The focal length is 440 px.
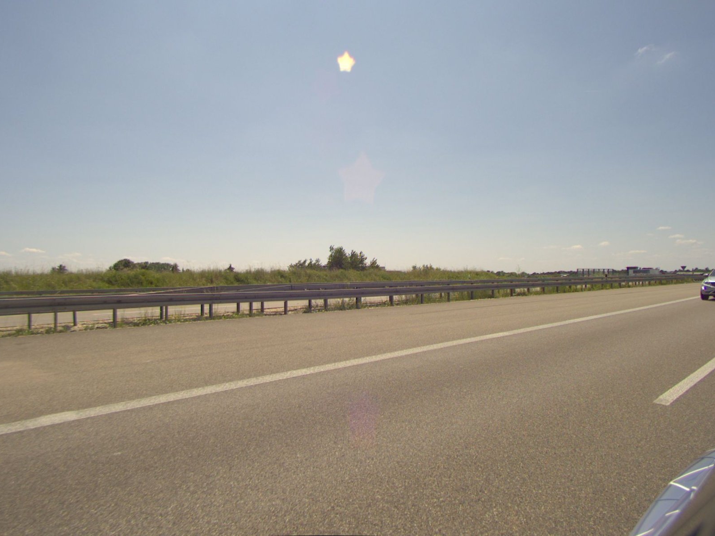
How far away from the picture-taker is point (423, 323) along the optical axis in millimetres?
11769

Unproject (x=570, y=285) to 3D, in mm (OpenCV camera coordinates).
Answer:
(14550, 1116, 31506)

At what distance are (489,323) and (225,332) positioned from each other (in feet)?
21.9

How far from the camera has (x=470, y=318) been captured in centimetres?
1299

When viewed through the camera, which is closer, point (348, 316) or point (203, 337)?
point (203, 337)

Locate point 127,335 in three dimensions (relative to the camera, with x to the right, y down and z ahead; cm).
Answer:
(-495, 140, 924)

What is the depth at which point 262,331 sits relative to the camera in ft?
32.7

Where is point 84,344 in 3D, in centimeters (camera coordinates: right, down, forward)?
(-525, 141, 821)

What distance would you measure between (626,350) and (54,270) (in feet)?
86.1

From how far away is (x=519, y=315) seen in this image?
13.9 metres

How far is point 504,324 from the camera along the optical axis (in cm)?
1166

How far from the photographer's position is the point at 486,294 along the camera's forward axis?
24033 mm

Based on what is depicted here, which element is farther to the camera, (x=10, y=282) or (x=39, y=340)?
(x=10, y=282)

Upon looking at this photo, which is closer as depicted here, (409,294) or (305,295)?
(305,295)

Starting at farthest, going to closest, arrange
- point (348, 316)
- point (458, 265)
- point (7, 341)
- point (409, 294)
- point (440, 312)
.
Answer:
point (458, 265) → point (409, 294) → point (440, 312) → point (348, 316) → point (7, 341)

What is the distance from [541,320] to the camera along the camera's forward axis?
496 inches

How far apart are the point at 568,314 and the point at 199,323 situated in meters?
11.1

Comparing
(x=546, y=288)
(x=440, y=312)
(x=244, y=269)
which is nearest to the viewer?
(x=440, y=312)

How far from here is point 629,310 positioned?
15.8m

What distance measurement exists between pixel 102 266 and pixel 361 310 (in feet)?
62.4

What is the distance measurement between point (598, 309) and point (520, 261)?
40.2 ft

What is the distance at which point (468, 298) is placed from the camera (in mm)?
21561

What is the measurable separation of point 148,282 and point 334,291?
15.1 m
